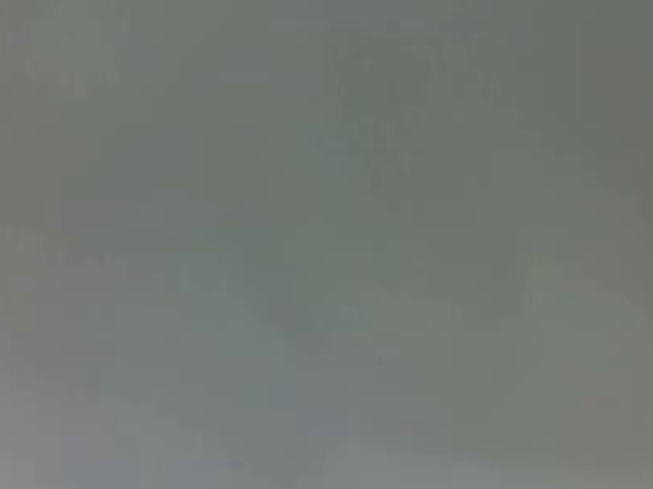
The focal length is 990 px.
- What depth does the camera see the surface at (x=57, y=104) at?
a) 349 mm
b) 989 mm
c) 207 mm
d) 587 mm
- c) 207 mm
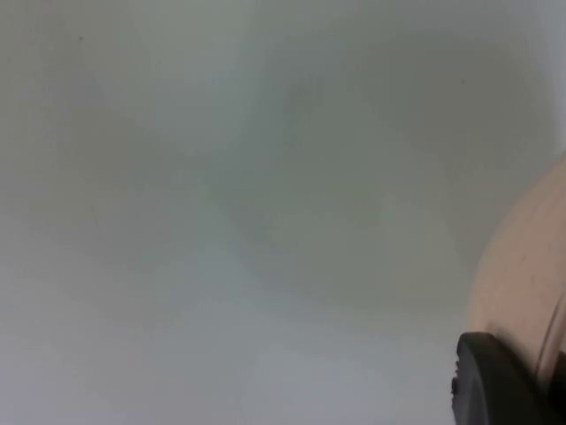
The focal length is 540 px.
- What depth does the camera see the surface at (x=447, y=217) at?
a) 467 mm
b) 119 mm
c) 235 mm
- c) 235 mm
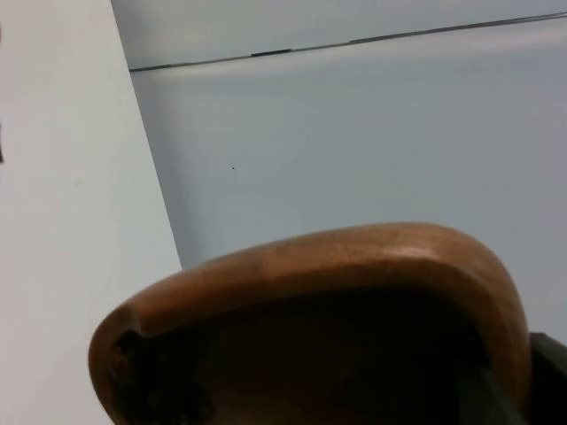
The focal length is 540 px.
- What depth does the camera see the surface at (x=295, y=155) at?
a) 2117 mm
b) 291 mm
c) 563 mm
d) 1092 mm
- c) 563 mm
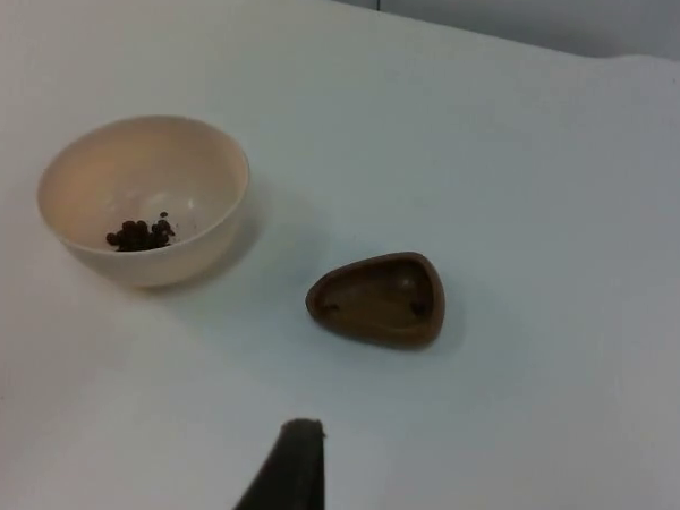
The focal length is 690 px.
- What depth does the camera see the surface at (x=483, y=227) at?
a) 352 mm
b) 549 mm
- b) 549 mm
